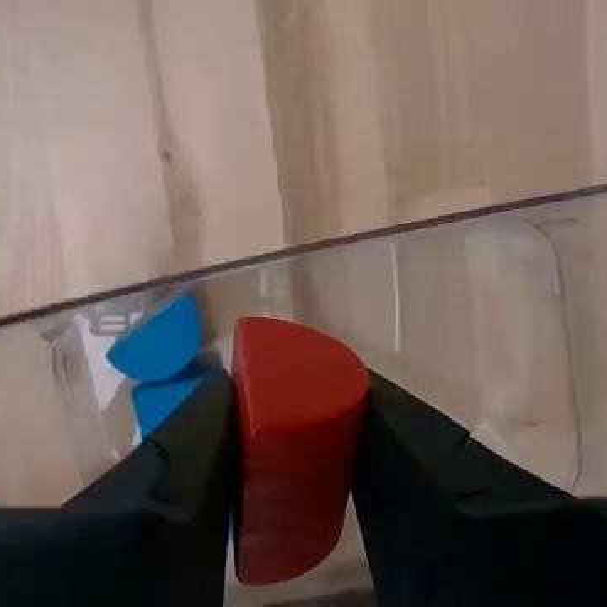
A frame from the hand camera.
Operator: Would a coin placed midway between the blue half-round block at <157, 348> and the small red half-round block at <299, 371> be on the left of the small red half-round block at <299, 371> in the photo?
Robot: yes
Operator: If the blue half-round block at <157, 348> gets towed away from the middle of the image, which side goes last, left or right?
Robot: right
